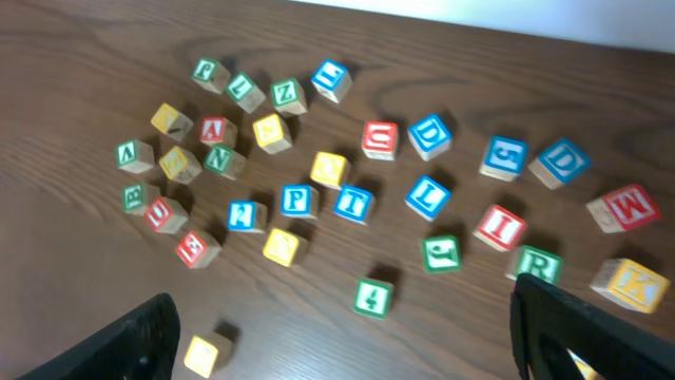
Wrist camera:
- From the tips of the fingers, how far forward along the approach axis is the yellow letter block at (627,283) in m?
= 0.138
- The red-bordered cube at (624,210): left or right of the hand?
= right
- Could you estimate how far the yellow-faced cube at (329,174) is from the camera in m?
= 0.347
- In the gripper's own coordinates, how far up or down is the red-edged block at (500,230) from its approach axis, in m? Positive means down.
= +0.084
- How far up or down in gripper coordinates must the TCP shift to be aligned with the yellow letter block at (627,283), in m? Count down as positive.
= +0.105
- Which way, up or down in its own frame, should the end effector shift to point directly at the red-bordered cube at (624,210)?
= down
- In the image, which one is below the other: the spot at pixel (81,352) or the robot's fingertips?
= the spot at pixel (81,352)
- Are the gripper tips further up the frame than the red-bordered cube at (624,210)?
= no
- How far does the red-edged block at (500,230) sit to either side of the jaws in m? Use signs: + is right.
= +0.142
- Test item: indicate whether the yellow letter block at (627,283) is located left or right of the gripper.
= right
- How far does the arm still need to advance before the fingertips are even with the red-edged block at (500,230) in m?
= 0.182
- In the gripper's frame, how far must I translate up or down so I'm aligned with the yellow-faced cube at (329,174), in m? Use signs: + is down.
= +0.060
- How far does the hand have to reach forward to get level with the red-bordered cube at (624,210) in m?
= 0.171
